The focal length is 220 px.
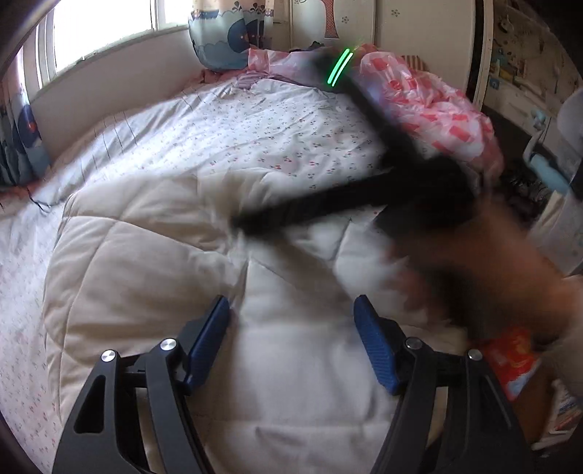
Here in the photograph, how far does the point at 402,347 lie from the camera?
69mm

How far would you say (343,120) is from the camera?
494 millimetres

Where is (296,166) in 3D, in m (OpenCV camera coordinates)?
(0.008, -0.139, 0.380)

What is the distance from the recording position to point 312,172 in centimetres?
36.3

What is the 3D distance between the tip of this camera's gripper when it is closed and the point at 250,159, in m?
0.35

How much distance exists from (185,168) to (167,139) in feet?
0.74

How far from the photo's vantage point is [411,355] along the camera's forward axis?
0.07 metres

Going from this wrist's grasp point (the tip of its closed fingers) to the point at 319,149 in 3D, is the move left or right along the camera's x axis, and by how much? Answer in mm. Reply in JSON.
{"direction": "right", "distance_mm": 54}

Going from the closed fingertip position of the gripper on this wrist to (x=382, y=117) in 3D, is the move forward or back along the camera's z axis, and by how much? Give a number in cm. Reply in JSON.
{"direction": "back", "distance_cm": 2.8}

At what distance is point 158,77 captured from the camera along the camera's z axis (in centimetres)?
72.1

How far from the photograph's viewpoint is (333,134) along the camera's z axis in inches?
17.72

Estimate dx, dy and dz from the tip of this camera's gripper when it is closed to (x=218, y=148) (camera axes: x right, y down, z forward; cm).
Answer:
(-16.2, -24.8, 31.7)

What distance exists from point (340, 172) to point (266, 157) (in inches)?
5.68

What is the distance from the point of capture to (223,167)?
0.39m

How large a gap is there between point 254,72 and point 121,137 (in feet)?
1.94

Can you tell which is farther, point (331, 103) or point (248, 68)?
point (248, 68)

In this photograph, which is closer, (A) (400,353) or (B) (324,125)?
(A) (400,353)

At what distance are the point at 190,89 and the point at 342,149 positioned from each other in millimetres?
916

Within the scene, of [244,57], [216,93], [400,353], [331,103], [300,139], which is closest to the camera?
[400,353]

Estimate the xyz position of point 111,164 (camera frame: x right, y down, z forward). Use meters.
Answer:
(-0.539, -0.243, 0.480)

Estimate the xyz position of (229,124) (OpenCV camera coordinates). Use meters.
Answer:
(-0.173, -0.335, 0.546)

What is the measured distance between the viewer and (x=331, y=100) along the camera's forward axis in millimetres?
578

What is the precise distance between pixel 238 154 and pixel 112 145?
51.0cm

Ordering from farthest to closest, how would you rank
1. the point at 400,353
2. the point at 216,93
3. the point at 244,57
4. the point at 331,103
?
1. the point at 244,57
2. the point at 216,93
3. the point at 331,103
4. the point at 400,353

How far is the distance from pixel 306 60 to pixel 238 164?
23.82 inches

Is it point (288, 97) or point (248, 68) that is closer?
point (288, 97)

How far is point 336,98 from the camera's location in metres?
0.58
